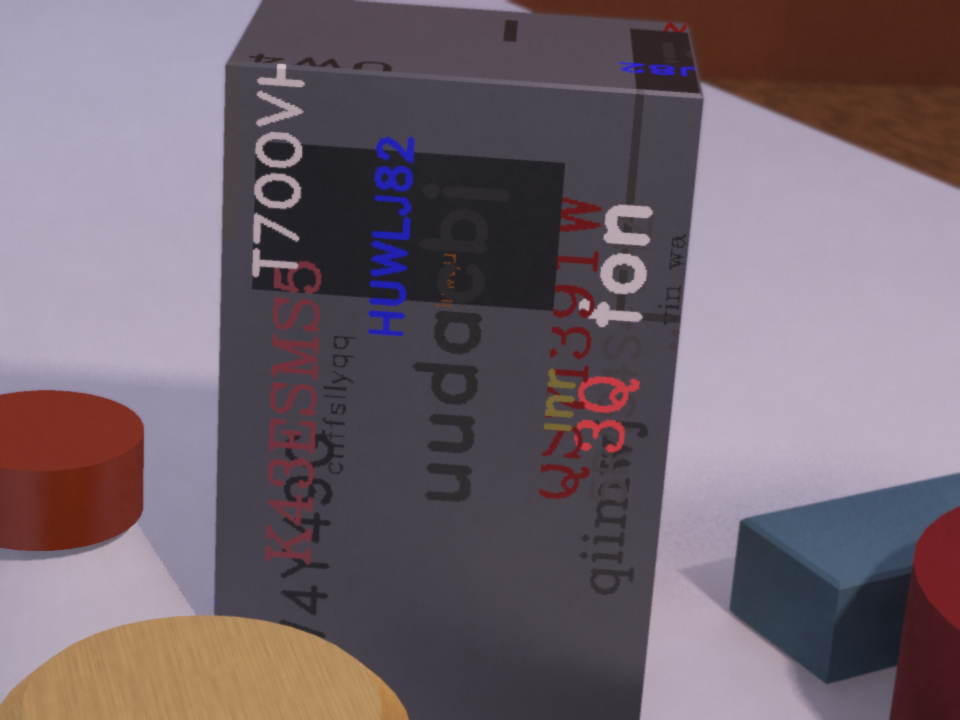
Q1. distance the spot at pixel (442,266) and the spot at pixel (81,437)
(in mm)
A1. about 149 mm

Q2. how far is it the spot at pixel (608,258) to the spot at pixel (660,39)
(in mm)
A2. about 59 mm

Q3. Which of the spot at pixel (887,598) or the spot at pixel (608,258) is the shorter distance from the camera?
A3. the spot at pixel (608,258)

Q4. So how far is the spot at pixel (112,645) from the spot at pixel (447,252), in mm?
A4. about 192 mm

